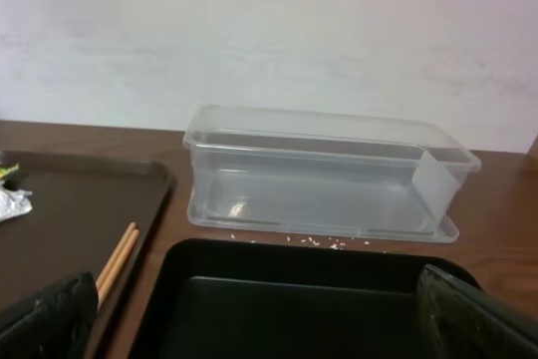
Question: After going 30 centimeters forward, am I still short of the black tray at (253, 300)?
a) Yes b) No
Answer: b

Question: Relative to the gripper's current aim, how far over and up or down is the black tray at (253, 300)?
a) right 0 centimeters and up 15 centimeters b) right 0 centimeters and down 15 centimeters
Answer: b

